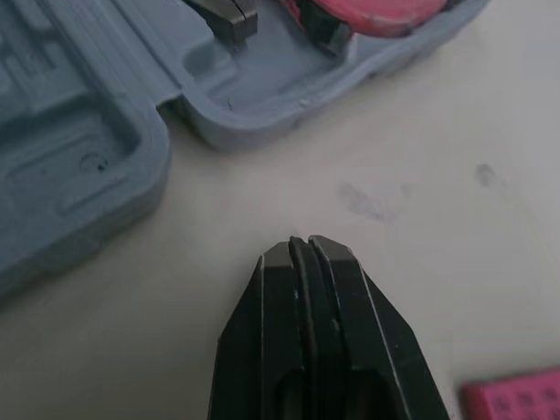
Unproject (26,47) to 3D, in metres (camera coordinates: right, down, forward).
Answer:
(-0.072, -0.046, 0.100)

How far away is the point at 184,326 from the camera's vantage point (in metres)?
0.094

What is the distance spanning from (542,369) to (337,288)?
0.283 ft

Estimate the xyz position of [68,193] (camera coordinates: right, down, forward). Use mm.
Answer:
(-48, -4, 81)

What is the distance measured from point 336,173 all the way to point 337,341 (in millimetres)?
69

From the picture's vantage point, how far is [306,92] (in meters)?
0.109

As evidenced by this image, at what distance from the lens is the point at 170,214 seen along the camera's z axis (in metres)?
0.103

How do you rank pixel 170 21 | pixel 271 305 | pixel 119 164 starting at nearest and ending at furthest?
pixel 271 305
pixel 119 164
pixel 170 21

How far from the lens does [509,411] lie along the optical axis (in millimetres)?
94

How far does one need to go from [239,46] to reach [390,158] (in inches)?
2.55

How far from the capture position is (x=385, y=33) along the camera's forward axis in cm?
12.1

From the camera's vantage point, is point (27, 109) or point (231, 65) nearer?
point (27, 109)

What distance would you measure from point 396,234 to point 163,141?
0.251 ft

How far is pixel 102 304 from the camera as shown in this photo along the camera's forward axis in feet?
0.299

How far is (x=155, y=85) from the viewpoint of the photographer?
0.097 metres

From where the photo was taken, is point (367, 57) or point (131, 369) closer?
point (131, 369)

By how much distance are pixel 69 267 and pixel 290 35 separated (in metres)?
0.104

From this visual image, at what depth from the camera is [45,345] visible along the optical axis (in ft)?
0.279

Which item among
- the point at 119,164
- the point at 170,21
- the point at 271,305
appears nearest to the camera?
the point at 271,305

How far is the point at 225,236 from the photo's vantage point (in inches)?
4.12

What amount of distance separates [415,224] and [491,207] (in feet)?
0.108

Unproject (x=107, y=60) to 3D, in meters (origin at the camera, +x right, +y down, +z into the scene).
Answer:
(-0.047, -0.041, 0.097)

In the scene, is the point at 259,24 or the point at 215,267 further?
the point at 259,24
